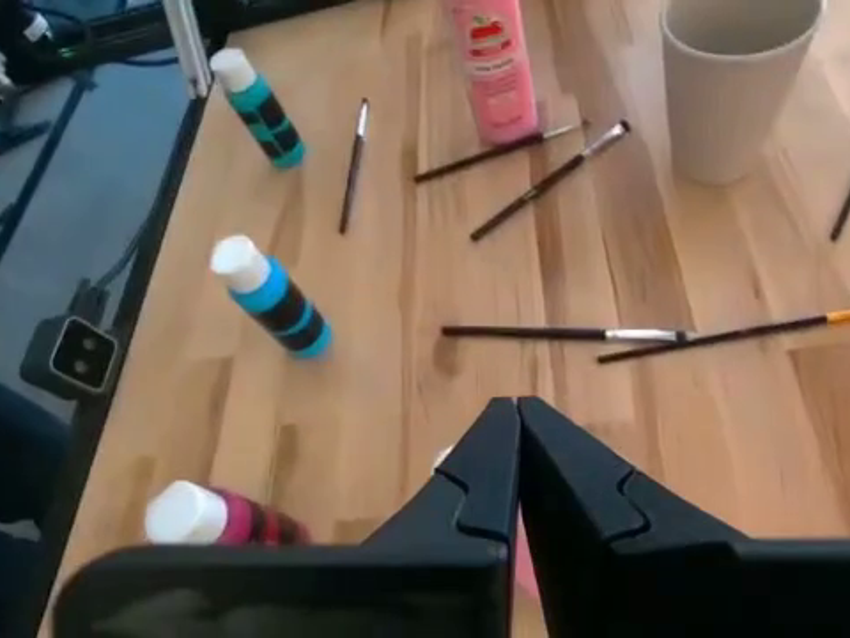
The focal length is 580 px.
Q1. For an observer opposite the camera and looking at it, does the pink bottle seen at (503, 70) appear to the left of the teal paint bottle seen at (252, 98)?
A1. Yes.

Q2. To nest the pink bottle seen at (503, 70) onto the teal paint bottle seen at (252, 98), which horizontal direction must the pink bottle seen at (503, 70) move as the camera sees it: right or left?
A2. Left.

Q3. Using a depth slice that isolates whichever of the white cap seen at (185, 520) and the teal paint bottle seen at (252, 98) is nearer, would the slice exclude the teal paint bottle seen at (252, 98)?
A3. Yes.

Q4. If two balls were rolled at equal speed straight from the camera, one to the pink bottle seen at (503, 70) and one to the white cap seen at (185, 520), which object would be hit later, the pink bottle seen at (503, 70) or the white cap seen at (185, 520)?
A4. The pink bottle.

